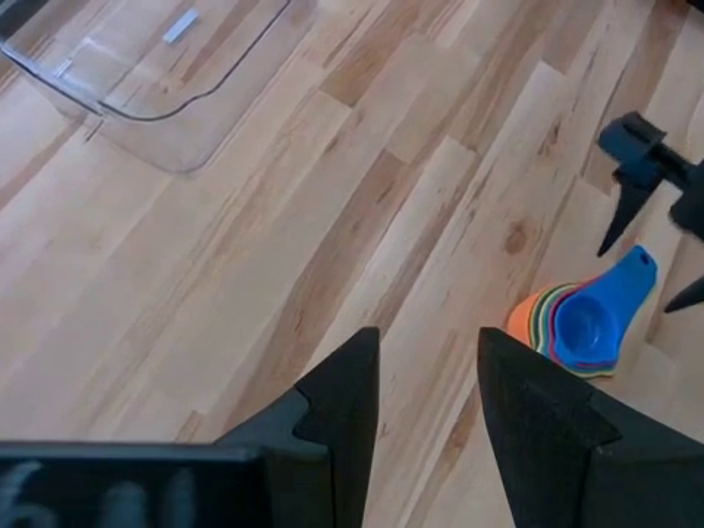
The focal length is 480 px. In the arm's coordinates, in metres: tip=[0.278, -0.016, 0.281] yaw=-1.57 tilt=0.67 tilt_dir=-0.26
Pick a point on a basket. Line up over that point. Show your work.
Basket: at (140, 66)
Spot straight below the gripper: (332, 396)
Error right in the picture ≈ -0.183 m
Error up in the picture ≈ 0.281 m
Picture right, in the arm's axes = (cos(yaw), sin(yaw)) = (cos(-1.57), sin(-1.57)) = (0.001, -1.000)
Picture up, in the arm's axes = (-sin(yaw), cos(yaw)) = (1.000, 0.001)
Move = error right * picture right + error up * picture up = -0.183 * (0.001, -1.000) + 0.281 * (1.000, 0.001) = (0.281, 0.183) m
New position = tip + move = (0.278, -0.016) + (0.281, 0.183) = (0.559, 0.167) m
Distance to move = sqrt(0.281^2 + 0.183^2) = 0.335 m
Lined up to begin with (within 0.02 m)? 0.335 >= 0.02, so no
